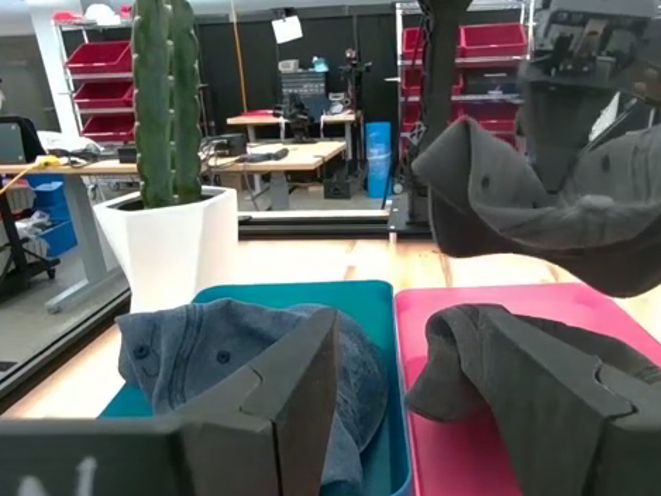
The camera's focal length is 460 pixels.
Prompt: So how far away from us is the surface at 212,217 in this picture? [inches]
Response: 19.3in

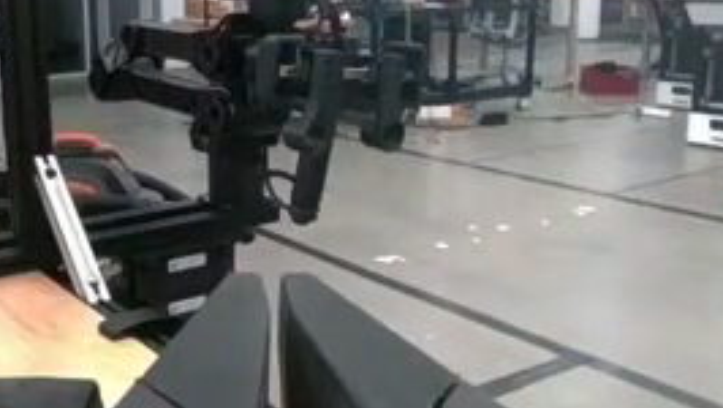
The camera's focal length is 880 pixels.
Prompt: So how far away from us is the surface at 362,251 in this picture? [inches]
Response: 131.2in

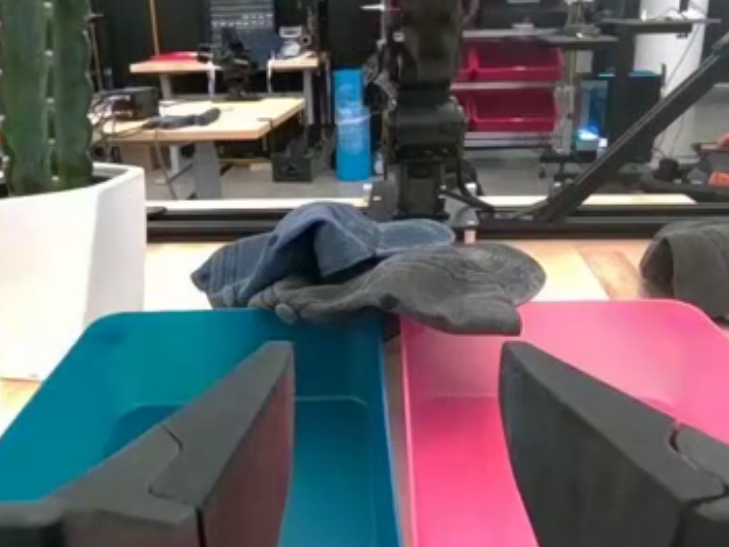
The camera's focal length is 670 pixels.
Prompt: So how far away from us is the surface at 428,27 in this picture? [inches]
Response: 24.7in

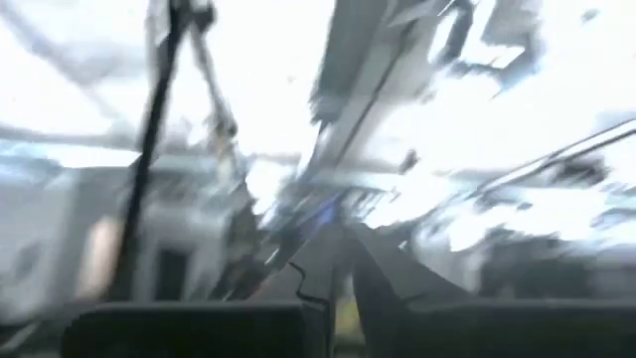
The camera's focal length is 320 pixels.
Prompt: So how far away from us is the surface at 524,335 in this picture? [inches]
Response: 1.4in

